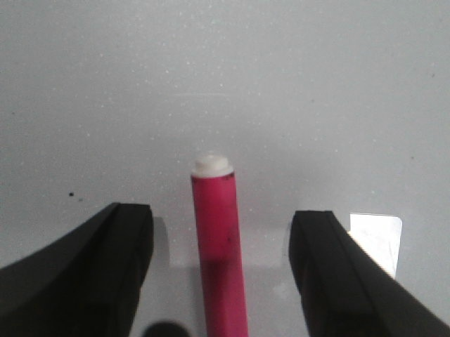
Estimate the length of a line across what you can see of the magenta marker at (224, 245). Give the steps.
Physical span ≈ 1.5 cm
Opposite edges: (199, 248), (239, 244)
Span in pixels = √((239 − 199)² + (248 − 244)²) = 40 px
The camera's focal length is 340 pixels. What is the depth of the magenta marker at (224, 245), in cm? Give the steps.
Depth = focal length × physical span ÷ span in pixels = 340 × 1.5 ÷ 40 = 12.8 cm
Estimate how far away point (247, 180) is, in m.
0.13
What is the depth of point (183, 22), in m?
0.13
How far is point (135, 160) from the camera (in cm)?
13.3
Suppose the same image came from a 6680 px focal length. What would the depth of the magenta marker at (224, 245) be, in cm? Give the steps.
Depth = focal length × physical span ÷ span in pixels = 6680 × 1.5 ÷ 40 = 250.5 cm
